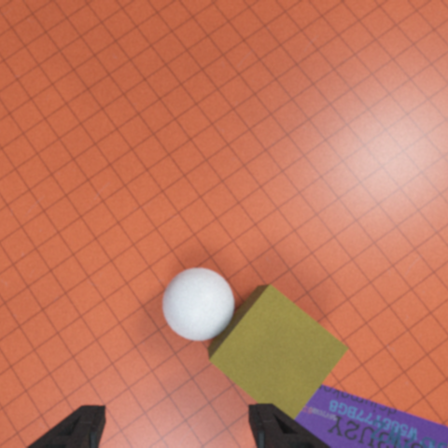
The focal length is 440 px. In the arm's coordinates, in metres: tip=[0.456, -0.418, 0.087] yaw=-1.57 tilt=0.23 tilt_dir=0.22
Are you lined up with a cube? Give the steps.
Cube: pixel (275, 351)
Going straight down, the gripper lands at: (189, 347)
Offset right in the image ≈ 0.043 m
Offset up in the image ≈ 0.003 m
Image right, in the arm's axes = (cos(yaw), sin(yaw)) = (cos(-1.57), sin(-1.57)) = (0.001, -1.000)
Image up, in the arm's axes = (-sin(yaw), cos(yaw)) = (1.000, 0.001)
Move = offset right × image right + offset up × image up = 0.043 × (0.001, -1.000) + 0.003 × (1.000, 0.001) = (0.003, -0.043) m
Goal = tip + move = (0.456, -0.418) + (0.003, -0.043) = (0.459, -0.461) m
Length of the move = √(0.003² + (-0.043)²) = 0.043 m
Lined up (within 0.02 m)? 0.043 ≥ 0.02, so no
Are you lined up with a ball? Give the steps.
Ball: pixel (198, 303)
Going straight down, the gripper lands at: (189, 347)
Offset right in the image ≈ 0.006 m
Offset up in the image ≈ 0.026 m
Image right, in the arm's axes = (cos(yaw), sin(yaw)) = (cos(-1.57), sin(-1.57)) = (0.001, -1.000)
Image up, in the arm's axes = (-sin(yaw), cos(yaw)) = (1.000, 0.001)
Move = offset right × image right + offset up × image up = 0.006 × (0.001, -1.000) + 0.026 × (1.000, 0.001) = (0.026, -0.006) m
Goal = tip + move = (0.456, -0.418) + (0.026, -0.006) = (0.482, -0.424) m
Length of the move = √(0.026² + (-0.006)²) = 0.027 m
Lined up (within 0.02 m)? 0.027 ≥ 0.02, so no
